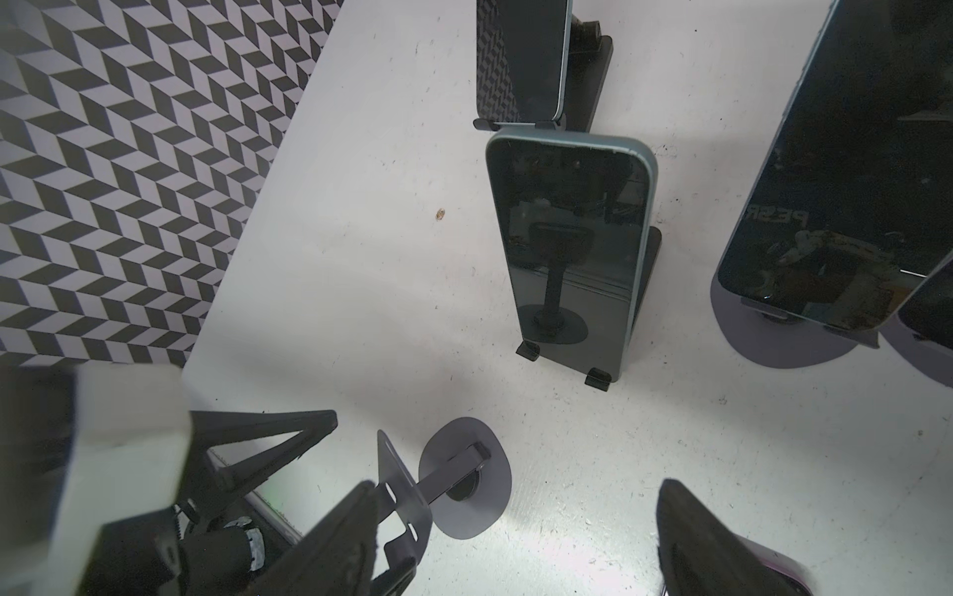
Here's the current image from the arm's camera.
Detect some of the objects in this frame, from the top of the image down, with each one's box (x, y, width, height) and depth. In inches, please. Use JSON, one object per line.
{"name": "smartphone", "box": [476, 0, 96, 124], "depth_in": 9.2}
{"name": "smartphone", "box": [717, 0, 236, 331], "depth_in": 5.3}
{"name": "black phone stand", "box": [473, 16, 140, 116], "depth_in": 12.0}
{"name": "smartphone", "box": [486, 128, 171, 254], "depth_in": 5.5}
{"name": "black phone stand", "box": [710, 273, 169, 96], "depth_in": 8.5}

